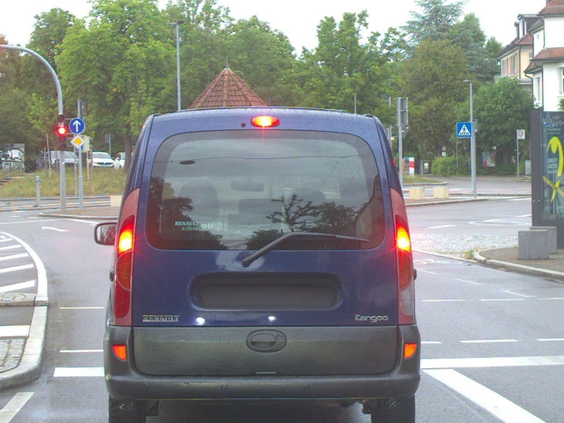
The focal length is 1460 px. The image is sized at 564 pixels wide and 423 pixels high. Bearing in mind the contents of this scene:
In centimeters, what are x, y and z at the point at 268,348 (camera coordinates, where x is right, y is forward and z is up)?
(-6, 711, -66)

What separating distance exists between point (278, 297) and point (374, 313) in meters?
0.47

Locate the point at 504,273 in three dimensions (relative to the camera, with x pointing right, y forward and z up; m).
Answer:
(3.27, 21.46, -0.90)

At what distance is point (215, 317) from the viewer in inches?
279

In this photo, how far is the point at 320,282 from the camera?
712cm

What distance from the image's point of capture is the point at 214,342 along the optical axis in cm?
703

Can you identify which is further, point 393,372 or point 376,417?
point 376,417

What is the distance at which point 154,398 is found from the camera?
23.6 ft

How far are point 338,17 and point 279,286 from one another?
7195cm

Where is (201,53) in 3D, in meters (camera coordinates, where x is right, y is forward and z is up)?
(-4.37, 79.63, 8.54)

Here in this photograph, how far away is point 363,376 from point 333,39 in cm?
7193

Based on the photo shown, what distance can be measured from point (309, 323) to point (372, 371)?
0.38 metres

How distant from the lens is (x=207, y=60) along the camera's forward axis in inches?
3097

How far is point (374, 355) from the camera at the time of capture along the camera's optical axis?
7.18m

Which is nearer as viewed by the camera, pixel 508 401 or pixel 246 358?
pixel 246 358

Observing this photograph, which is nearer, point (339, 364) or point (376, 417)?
point (339, 364)

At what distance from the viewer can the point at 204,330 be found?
7.10 meters

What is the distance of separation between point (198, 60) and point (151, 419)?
7309cm

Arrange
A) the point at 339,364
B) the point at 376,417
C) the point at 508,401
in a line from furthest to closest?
the point at 508,401, the point at 376,417, the point at 339,364

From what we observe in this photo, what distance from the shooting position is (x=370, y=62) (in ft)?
261

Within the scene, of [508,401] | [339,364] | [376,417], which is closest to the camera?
[339,364]

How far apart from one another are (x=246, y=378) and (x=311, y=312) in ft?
1.48

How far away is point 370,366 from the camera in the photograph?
7149mm
